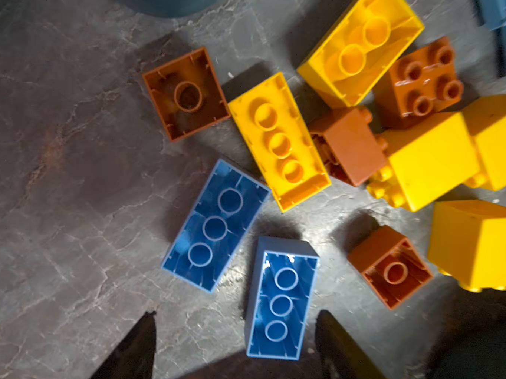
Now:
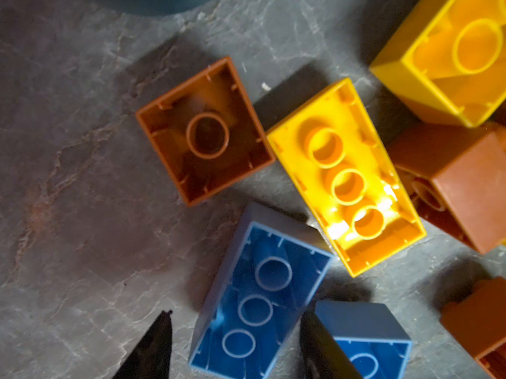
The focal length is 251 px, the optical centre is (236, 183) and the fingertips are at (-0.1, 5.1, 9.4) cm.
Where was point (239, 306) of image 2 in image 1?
[203, 224]
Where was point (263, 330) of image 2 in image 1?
[218, 247]
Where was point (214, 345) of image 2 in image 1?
[181, 254]
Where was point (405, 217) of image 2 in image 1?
[319, 173]
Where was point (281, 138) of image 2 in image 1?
[237, 107]
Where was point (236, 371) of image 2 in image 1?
[195, 277]
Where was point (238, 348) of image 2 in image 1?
[199, 258]
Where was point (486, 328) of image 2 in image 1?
[370, 255]
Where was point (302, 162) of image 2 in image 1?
[251, 127]
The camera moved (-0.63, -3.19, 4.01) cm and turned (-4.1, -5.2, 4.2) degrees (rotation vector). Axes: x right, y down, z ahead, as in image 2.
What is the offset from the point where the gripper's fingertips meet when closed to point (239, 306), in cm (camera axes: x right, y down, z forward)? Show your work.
In image 1: (203, 224)
Lens distortion: small
With the camera's turn undone = (203, 224) rotated by (4.1, 5.2, -4.2) degrees = (229, 207)
Parallax in y = 207 - 306 = -99 px
Pixels from centre = 207 - 183 = 24 px
Depth = (focal length × move down - pixels from centre × move ahead) / parallax = (251 × (-3.19) - 24 × 4.01) / (-99) = (-800.69 - 96.24) / (-99) = -896.93 / (-99) = 9.1 cm
Right of the camera ≈ 0.1 cm
Down from the camera ≈ 4.2 cm
From the fingertips = (right, down, depth) - fingertips = (0.1, 4.2, 9.1) - (-0.1, 5.1, 9.4) = (0.2, -0.9, -0.3) cm
Between the fingers? yes
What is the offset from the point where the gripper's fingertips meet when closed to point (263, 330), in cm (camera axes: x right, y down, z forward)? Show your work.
In image 1: (218, 247)
Lens distortion: small
With the camera's turn undone = (218, 247) rotated by (4.1, 5.2, -4.2) degrees = (245, 228)
Parallax in y = 228 - 330 = -102 px
Pixels from centre = 228 - 183 = 45 px
Depth = (focal length × move down - pixels from centre × move ahead) / parallax = (251 × (-3.19) - 45 × 4.01) / (-102) = (-800.69 - 180.45) / (-102) = -981.14 / (-102) = 9.6 cm
Right of the camera ≈ 1.0 cm
Down from the camera ≈ 5.3 cm
From the fingertips = (right, down, depth) - fingertips = (1.0, 5.3, 9.6) - (-0.1, 5.1, 9.4) = (1.1, 0.2, 0.2) cm
Between the fingers? yes
